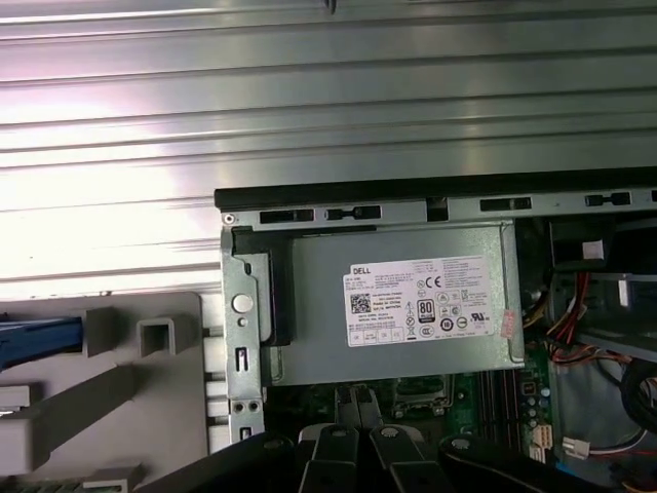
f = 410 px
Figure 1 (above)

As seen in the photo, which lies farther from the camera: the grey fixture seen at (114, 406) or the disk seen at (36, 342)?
Probably the grey fixture.
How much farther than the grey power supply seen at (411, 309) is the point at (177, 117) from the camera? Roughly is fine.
It's 161mm farther away.
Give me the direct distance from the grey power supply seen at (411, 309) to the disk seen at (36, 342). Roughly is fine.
Best guess: 248mm.
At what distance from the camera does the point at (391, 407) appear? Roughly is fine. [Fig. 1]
346mm or so.
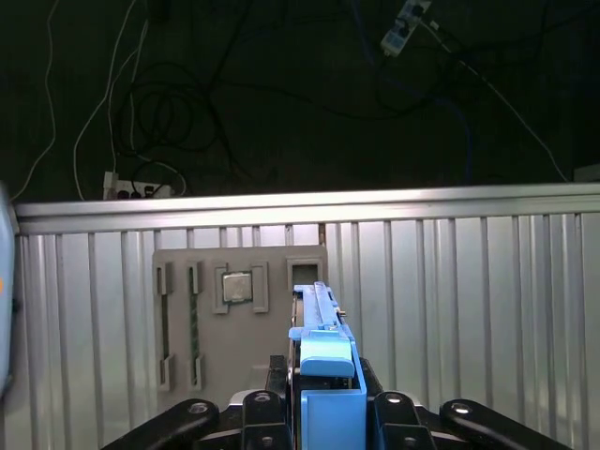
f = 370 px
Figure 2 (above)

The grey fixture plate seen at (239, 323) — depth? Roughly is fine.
It's roughly 439mm from the lens.
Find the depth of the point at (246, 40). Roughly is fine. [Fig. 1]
Somewhere near 379mm.
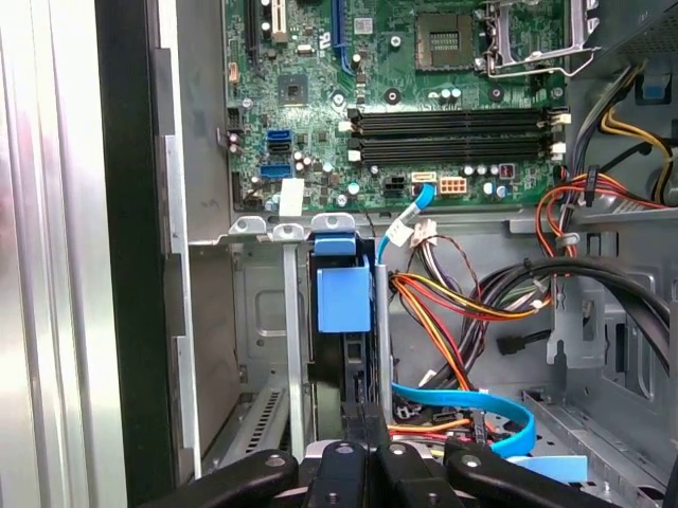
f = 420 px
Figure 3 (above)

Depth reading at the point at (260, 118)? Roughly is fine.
The point at (260, 118) sits about 303mm away.
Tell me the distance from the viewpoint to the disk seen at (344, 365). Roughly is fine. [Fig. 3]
Its depth is about 176mm.
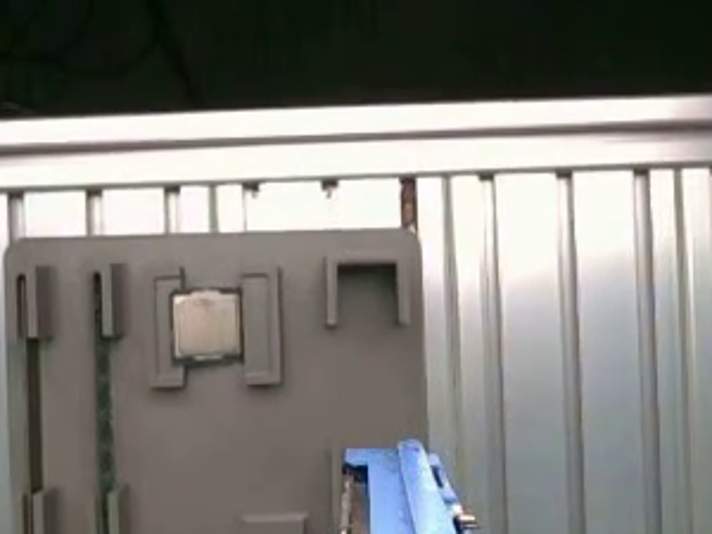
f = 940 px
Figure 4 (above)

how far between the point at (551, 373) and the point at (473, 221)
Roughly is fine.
About 87mm apart.
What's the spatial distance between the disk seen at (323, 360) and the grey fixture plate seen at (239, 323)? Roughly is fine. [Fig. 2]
Straight line: 336mm.
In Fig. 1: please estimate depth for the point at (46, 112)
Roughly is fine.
Roughly 370mm from the viewpoint.
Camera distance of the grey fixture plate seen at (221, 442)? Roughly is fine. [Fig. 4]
464mm or so.
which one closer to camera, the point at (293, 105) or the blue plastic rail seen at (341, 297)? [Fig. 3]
Closer: the blue plastic rail seen at (341, 297)
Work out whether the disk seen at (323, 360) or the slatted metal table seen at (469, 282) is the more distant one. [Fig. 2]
The slatted metal table is farther.
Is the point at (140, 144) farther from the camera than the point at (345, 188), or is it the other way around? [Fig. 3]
The point at (345, 188) is further.
